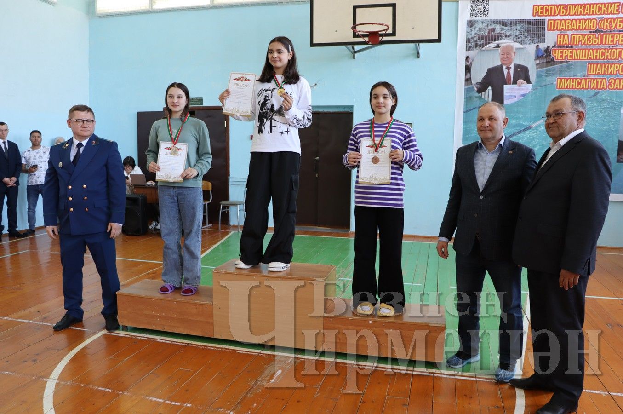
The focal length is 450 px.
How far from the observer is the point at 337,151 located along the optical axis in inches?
304

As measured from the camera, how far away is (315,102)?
24.8 feet

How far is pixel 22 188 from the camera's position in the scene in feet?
24.4

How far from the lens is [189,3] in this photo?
7887 millimetres

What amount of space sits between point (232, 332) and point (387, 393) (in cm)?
111

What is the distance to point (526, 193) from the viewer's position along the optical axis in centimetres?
227

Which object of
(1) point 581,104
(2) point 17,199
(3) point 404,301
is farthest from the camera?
(2) point 17,199

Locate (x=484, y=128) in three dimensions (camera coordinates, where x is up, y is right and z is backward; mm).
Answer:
(421, 931, -2434)

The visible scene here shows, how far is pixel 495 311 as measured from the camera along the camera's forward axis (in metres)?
3.77

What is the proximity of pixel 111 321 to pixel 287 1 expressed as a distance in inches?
234

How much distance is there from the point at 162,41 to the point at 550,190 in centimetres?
758

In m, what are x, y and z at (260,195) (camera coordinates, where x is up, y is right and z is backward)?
(0.07, -0.33, -2.89)

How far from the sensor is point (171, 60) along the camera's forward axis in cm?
804

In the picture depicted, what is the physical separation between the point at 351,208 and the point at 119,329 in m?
4.92

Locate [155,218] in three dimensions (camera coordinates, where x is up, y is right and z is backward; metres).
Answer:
(-0.20, -2.68, -7.77)

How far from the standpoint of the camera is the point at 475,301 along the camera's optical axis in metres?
2.60

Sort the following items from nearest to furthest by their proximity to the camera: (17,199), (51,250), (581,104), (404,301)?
(581,104)
(404,301)
(51,250)
(17,199)

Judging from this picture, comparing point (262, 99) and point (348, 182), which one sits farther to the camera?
point (348, 182)

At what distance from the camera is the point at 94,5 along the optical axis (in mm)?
8336

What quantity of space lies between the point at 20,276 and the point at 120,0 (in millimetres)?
5793

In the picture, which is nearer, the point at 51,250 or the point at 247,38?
the point at 51,250

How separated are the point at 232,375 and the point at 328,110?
571 centimetres

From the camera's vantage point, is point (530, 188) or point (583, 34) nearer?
point (530, 188)
